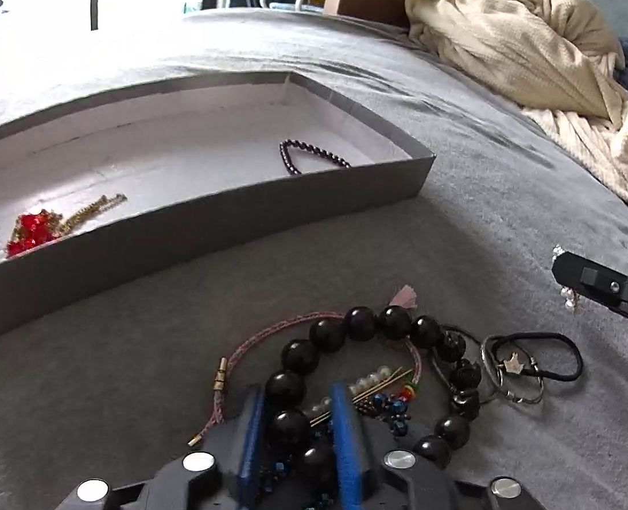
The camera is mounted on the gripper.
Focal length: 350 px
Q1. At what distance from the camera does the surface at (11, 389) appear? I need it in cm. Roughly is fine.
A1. 9 centimetres

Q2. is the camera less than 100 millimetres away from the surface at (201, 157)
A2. No

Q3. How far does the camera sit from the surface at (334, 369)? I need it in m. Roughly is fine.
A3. 0.13 metres

